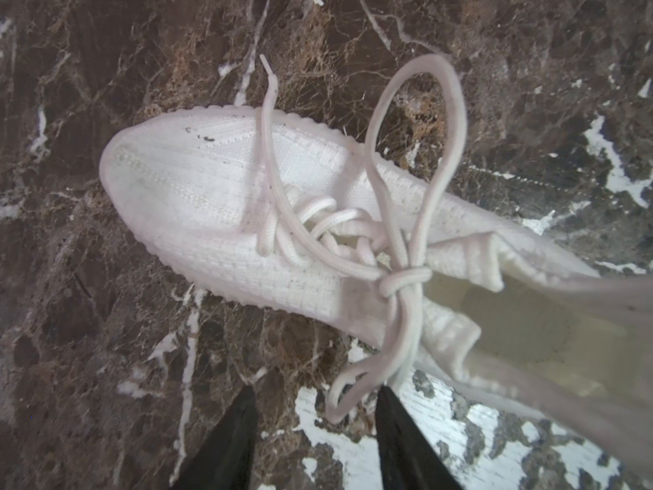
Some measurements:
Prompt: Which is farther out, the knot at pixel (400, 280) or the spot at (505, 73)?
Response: spot at (505, 73)

